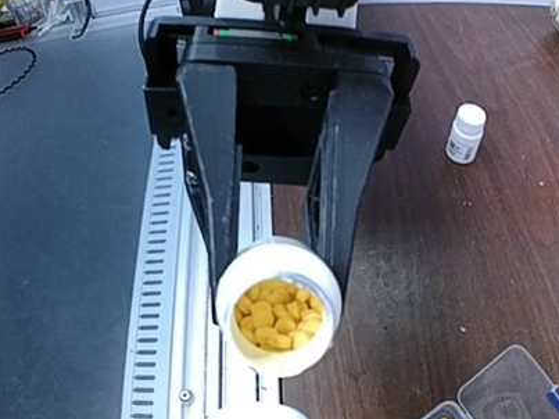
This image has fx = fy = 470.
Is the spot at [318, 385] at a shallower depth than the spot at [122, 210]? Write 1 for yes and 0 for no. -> 1
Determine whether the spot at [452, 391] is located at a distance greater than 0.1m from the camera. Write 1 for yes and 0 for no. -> 1
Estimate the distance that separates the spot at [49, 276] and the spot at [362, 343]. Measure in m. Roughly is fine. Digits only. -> 0.30
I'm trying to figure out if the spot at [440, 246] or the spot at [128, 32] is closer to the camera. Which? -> spot at [440, 246]
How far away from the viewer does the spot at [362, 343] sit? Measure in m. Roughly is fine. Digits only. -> 0.37
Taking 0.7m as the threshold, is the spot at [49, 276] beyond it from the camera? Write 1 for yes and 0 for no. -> 0
